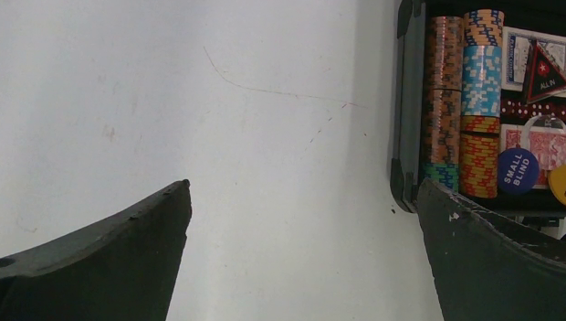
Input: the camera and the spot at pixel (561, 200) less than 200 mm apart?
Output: no
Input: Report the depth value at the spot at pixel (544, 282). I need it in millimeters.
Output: 68 mm
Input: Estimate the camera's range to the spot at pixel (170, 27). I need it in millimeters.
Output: 338 mm
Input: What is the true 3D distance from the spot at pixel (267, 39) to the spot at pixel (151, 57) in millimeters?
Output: 103 mm
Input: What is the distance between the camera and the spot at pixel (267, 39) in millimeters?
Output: 356 mm
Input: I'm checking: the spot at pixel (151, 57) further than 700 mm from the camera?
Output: no
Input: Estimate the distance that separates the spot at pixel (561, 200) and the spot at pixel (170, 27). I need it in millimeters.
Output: 412 mm
